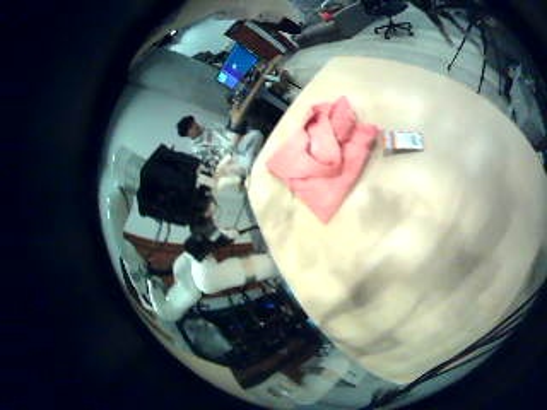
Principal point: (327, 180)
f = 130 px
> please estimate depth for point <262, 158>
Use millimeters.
559 mm.
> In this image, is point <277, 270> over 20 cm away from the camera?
Yes.
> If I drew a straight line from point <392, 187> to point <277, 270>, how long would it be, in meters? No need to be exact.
0.47 m.
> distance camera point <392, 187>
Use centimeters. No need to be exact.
24 cm.
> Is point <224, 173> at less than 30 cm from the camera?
Yes.
